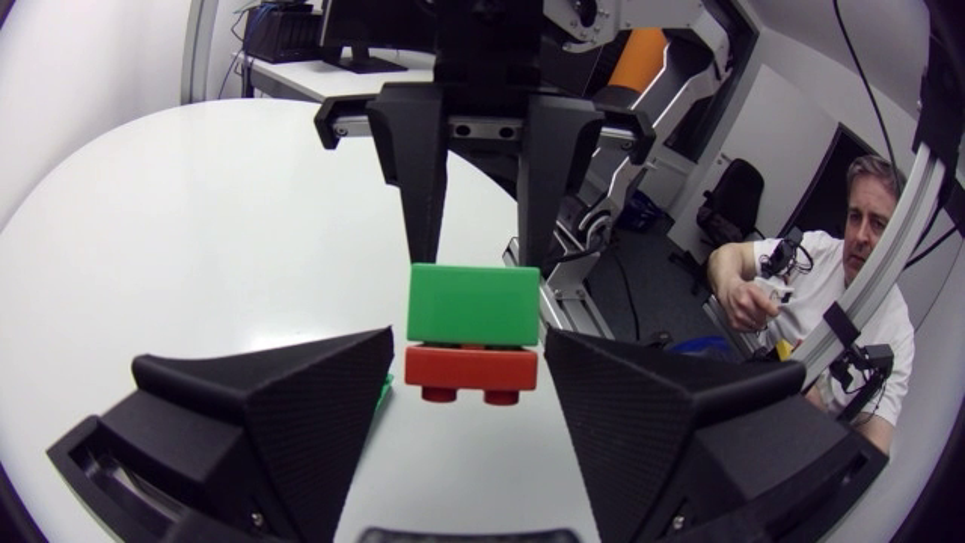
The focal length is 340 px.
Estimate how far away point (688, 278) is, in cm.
229.8
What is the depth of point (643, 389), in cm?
5.8
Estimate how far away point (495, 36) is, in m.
0.128
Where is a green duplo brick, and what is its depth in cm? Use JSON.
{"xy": [474, 303], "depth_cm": 8.1}
